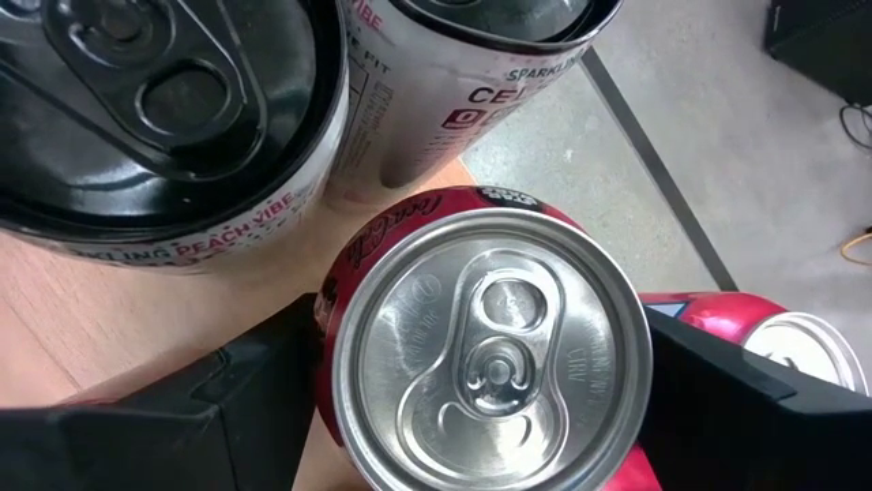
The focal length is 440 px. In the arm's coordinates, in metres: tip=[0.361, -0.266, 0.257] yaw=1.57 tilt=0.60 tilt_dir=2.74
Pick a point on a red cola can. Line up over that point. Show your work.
Red cola can: pixel (491, 360)
Spot straight below the gripper: (475, 317)
Error right in the image: about -0.010 m, after correcting for the viewing angle (in raw pixels, the point is right of the landing spot)
Error up in the image: about -0.008 m
Image right, in the arm's axes = (cos(yaw), sin(yaw)) = (cos(1.57), sin(1.57)) = (0.001, 1.000)
Image up, in the arm's axes = (-sin(yaw), cos(yaw)) = (-1.000, 0.001)
Move = error right * image right + error up * image up = -0.010 * (0.001, 1.000) + (-0.008) * (-1.000, 0.001) = (0.008, -0.010) m
Goal = tip + move = (0.361, -0.266) + (0.008, -0.010) = (0.369, -0.276) m
Distance to move = sqrt(0.008^2 + (-0.010)^2) = 0.013 m
Lined up before moving (within 0.02 m)? 0.013 < 0.02, so yes
